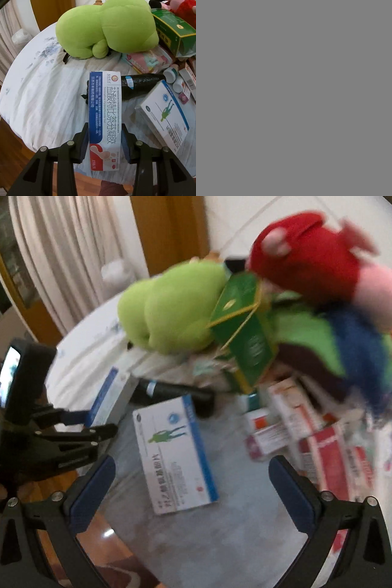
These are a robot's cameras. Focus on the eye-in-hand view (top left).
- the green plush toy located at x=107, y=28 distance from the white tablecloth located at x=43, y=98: 18.5 centimeters.
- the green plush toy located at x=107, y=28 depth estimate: 11.9 centimeters.
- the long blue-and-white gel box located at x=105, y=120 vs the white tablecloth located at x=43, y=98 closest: The long blue-and-white gel box.
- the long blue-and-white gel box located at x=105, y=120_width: 3.7 centimeters.
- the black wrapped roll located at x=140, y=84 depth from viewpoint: 15.2 centimeters.
